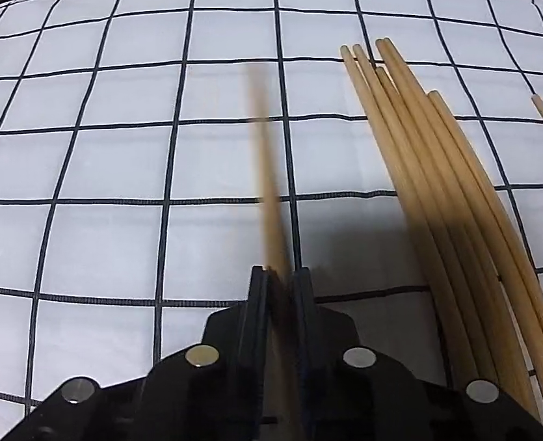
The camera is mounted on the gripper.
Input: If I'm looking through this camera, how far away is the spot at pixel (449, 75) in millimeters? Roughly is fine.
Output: 180 mm
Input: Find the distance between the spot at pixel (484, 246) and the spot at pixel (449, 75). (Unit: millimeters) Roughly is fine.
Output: 96 mm
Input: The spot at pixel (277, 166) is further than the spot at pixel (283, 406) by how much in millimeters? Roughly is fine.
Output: 40 mm
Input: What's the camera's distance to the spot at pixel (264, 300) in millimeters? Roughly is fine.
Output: 106 mm
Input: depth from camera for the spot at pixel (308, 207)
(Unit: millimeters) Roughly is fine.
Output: 144 mm
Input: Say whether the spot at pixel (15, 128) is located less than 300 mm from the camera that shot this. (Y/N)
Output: Y
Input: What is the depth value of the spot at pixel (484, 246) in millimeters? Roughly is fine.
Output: 134 mm
